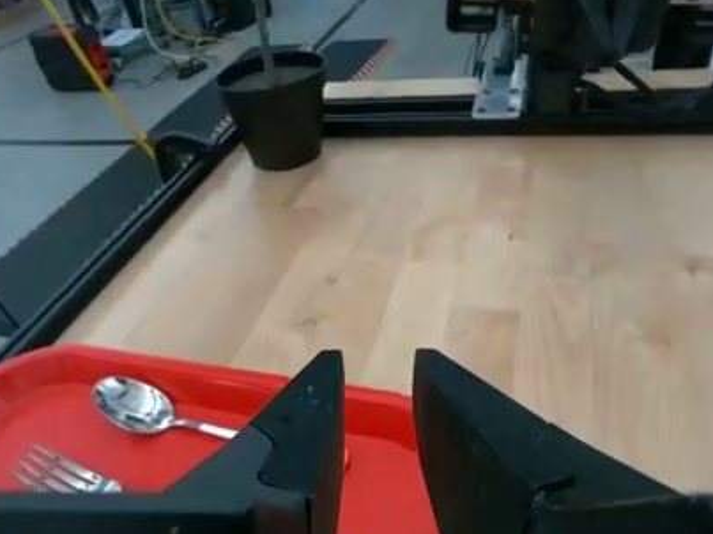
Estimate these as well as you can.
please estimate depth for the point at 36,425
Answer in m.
0.375 metres

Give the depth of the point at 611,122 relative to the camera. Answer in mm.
606 millimetres

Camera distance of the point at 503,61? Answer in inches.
28.7 inches

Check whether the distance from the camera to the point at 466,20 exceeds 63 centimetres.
no

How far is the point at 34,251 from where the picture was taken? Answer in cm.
230.5 centimetres

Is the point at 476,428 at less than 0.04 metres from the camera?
no

